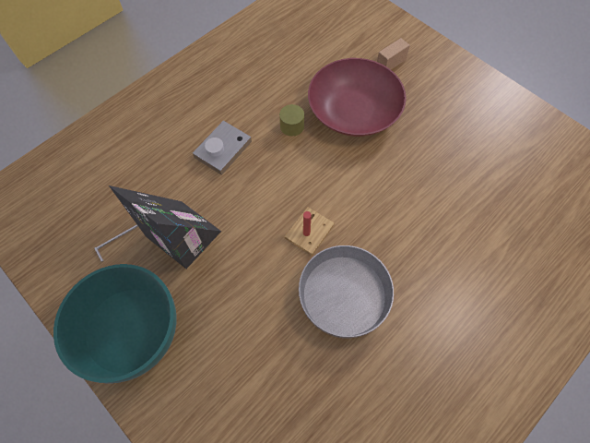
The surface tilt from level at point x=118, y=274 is 81°.
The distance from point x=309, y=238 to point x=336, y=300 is 0.111 m.
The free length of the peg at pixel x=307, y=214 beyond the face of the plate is 0.067 m.
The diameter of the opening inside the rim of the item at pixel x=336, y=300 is 0.138 m.
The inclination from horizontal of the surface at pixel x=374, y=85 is 33°.
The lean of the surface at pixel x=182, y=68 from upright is 90°.
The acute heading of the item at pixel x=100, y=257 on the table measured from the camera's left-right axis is 34°.
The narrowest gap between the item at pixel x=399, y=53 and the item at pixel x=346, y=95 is 0.019 m.
